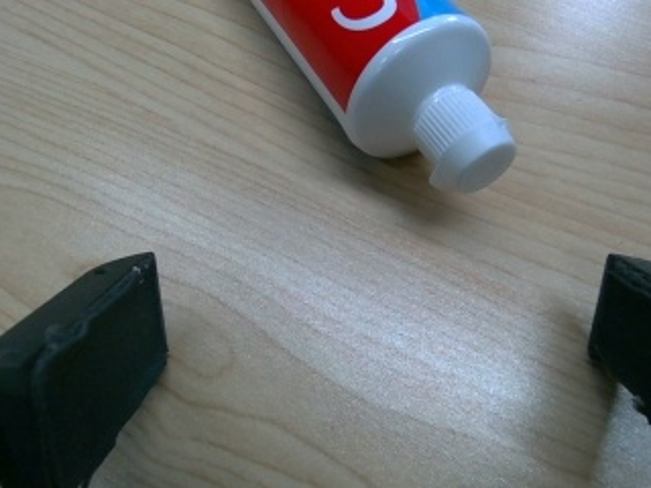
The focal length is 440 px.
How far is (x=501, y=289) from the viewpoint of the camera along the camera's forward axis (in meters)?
0.104

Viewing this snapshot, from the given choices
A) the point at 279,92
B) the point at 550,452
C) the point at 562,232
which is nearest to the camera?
the point at 550,452

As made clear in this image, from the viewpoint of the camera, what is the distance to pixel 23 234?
0.114 meters

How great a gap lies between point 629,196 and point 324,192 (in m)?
0.081

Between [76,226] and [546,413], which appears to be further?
[76,226]

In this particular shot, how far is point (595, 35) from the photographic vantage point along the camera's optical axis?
14.0 centimetres

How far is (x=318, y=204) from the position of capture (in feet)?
0.379

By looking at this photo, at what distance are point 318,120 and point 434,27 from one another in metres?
0.046

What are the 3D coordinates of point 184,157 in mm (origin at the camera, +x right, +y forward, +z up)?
(-39, 123, 24)

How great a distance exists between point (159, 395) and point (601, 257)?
0.108 m

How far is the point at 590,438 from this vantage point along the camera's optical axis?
8.9 centimetres

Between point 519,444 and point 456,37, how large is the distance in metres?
0.086

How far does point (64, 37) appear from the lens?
14.7 centimetres

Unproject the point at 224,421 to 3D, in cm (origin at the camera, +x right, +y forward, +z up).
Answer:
(-2.1, 9.3, -3.7)

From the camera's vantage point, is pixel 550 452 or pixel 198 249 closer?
pixel 550 452

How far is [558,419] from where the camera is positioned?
91mm

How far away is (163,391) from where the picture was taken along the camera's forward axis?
0.315 feet

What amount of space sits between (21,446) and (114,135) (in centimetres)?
9.5

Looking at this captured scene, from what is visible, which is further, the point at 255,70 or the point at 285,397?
the point at 255,70

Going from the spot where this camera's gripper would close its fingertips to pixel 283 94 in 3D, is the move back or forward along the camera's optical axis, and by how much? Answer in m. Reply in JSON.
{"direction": "forward", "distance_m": 0.020}

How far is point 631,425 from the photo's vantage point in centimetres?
9.0

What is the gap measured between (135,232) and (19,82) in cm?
7.0

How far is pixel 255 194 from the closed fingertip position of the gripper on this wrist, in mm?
36

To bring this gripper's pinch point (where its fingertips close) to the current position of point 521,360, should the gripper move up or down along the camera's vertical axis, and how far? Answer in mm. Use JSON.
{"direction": "down", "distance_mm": 20}

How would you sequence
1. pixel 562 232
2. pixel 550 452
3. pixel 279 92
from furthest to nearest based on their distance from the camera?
pixel 279 92 > pixel 562 232 > pixel 550 452

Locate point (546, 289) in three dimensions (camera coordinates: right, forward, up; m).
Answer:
(0.053, 0.104, -0.011)

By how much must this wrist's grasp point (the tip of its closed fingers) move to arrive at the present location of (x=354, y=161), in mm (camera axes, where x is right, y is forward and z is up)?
(-4, 9, 29)
